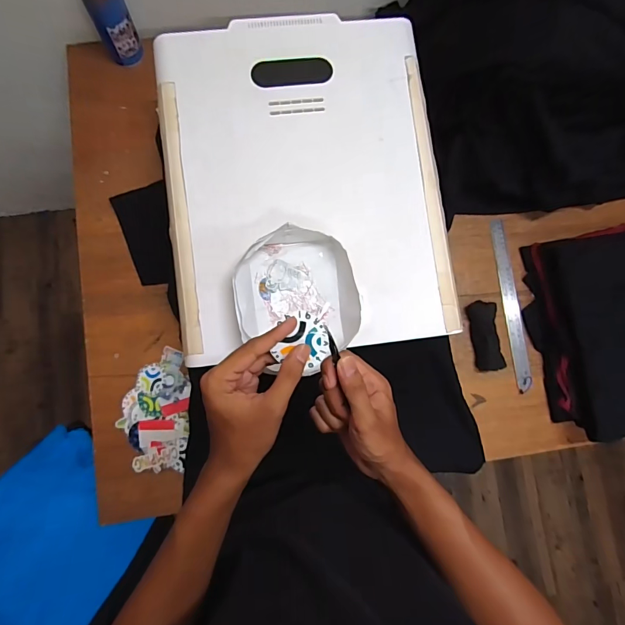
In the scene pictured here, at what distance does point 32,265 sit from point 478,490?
1.90 meters

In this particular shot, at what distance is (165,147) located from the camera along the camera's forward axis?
1.906 feet

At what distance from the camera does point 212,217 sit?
567mm

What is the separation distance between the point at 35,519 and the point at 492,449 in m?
0.94

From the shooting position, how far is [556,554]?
1.49m

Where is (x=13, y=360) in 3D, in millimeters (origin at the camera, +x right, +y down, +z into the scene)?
(-1113, 178, 1433)

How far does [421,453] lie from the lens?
2.248 feet

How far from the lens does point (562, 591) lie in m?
1.47

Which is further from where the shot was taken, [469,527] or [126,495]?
[126,495]

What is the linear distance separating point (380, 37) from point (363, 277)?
37.2 cm

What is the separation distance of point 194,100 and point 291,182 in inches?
7.35

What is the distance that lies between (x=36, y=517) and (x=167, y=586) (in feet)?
2.26

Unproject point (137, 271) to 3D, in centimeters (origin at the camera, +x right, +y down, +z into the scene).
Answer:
(-31.8, -7.4, 71.1)

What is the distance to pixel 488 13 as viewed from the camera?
1.926ft

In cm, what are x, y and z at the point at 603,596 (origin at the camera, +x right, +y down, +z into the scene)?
(106.9, 104.5, 146.5)

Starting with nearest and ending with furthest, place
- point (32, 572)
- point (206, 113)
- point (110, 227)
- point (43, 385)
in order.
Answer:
point (206, 113) < point (110, 227) < point (32, 572) < point (43, 385)

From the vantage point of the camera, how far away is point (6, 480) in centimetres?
79.8

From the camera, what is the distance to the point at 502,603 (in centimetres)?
36.2

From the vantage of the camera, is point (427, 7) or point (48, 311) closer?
point (427, 7)

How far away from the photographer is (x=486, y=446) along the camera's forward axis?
72.7 centimetres

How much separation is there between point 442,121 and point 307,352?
53.2 cm

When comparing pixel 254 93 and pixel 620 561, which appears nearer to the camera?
pixel 254 93

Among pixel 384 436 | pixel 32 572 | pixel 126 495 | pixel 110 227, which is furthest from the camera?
pixel 32 572
